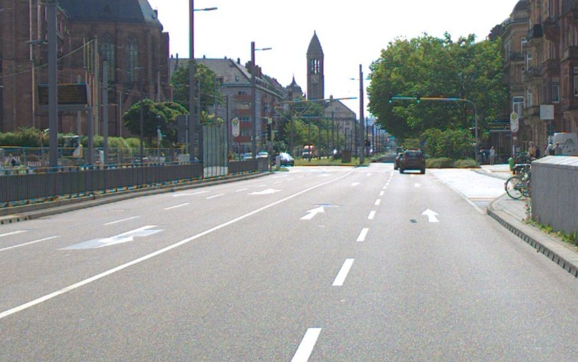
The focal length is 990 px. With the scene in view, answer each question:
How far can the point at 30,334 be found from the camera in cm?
881

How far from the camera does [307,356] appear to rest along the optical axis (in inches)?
303

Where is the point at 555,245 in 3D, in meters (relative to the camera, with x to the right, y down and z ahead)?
(4.24, 0.99, 15.47)

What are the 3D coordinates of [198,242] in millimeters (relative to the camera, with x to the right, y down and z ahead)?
(-1525, 1000, 17301)

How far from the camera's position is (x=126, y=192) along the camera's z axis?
37.8m

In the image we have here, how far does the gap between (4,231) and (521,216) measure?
11.5 metres

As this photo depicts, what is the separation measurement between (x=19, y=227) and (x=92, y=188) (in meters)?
10.4

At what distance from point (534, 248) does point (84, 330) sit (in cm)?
938

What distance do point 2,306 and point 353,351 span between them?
4.26 metres

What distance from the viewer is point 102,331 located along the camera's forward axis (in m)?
8.83

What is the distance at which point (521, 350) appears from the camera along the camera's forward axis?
7755 millimetres

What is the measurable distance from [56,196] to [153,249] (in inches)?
597

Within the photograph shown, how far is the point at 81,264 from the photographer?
570 inches

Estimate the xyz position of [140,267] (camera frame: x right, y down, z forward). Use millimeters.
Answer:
(-1983, 1105, 13779)

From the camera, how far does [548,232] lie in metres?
17.9

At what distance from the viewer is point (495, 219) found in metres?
23.8

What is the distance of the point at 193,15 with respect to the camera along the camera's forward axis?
5094cm
